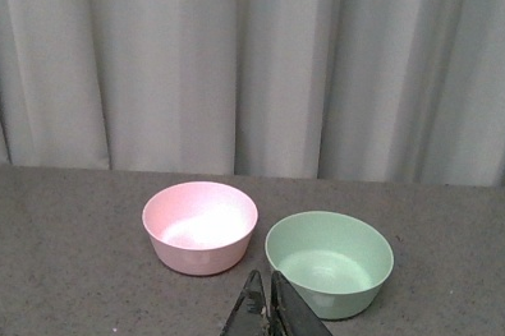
Grasp planning: width of the pink bowl at (200, 221) in centimeters? Spell it out.
Answer:
twelve centimetres
